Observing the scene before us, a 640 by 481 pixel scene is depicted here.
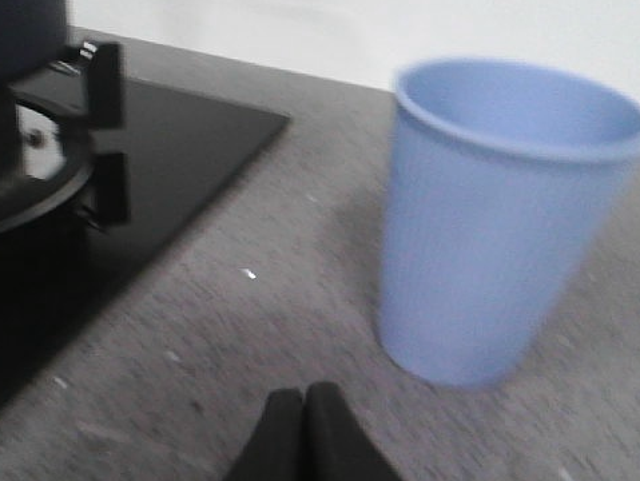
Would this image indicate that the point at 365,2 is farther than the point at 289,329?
Yes

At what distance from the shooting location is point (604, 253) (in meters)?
0.36

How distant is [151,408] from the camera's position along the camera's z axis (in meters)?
0.23

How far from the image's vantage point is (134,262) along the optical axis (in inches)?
11.58

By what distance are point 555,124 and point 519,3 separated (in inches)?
11.39

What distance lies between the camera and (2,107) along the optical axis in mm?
313

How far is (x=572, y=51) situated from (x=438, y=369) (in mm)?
340

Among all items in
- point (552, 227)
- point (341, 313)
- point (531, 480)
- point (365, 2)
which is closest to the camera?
point (552, 227)

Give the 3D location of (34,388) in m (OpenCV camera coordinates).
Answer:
(-0.101, 0.052, 0.229)

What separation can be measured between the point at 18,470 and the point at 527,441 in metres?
0.17

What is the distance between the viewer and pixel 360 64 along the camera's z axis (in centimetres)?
53.3

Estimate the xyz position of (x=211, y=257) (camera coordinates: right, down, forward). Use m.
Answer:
(-0.052, 0.008, 0.310)

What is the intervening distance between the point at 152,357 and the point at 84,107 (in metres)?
0.18

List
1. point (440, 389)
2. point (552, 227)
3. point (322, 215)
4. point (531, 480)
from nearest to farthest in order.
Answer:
point (552, 227) < point (531, 480) < point (440, 389) < point (322, 215)

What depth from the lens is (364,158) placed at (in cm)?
42.3

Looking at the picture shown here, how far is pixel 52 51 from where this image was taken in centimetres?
30.5

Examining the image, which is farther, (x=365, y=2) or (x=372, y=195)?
(x=365, y=2)

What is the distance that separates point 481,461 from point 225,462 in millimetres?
88

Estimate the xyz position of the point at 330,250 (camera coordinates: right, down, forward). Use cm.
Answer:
(0.5, 0.5, 32.7)

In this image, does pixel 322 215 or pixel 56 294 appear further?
pixel 322 215

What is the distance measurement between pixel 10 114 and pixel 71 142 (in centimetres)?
4.1

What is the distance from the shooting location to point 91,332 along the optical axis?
25.7 centimetres

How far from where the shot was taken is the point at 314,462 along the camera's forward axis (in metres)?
0.09
